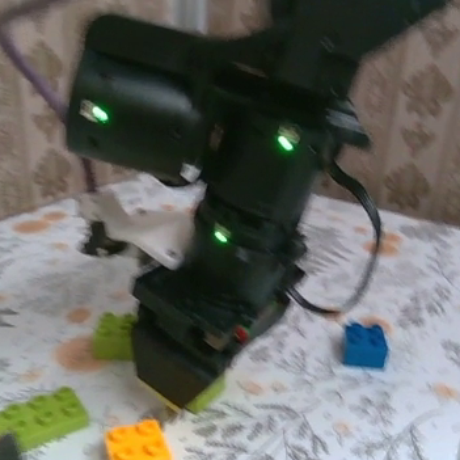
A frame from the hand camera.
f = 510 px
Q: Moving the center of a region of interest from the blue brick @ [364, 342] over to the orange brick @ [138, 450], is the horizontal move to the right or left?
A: left
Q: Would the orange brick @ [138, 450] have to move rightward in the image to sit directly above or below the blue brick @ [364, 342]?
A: yes
